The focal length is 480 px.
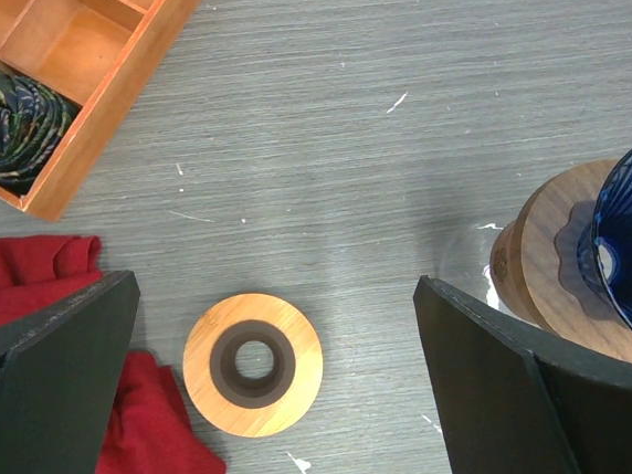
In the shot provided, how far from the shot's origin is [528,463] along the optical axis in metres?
0.09

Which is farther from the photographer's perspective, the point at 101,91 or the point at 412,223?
the point at 412,223

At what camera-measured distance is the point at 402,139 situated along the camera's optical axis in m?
0.40

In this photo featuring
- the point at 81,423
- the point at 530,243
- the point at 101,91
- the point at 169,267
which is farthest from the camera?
the point at 169,267

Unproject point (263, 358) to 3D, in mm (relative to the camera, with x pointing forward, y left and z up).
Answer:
(358, 40, -91)

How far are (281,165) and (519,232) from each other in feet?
0.66

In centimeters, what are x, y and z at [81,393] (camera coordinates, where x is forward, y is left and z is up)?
(10.6, 5.4, -3.6)

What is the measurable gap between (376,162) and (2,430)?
13.50 inches

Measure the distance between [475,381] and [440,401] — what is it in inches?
1.01

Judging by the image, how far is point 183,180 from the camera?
1.239ft

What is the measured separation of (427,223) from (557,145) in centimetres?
12.8

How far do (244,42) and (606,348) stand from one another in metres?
0.34

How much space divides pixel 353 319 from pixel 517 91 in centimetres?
23.5

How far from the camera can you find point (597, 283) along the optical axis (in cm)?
20.1

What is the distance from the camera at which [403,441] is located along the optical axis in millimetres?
361

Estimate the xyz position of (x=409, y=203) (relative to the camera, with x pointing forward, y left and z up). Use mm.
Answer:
(387, -74, 27)

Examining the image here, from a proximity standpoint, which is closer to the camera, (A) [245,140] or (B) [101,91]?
(B) [101,91]

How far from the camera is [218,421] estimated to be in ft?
1.08

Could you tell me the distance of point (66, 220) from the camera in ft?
1.20

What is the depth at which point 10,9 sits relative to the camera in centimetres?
38.5

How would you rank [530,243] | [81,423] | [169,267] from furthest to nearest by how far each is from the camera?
[169,267], [530,243], [81,423]

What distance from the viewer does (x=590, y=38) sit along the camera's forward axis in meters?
0.42
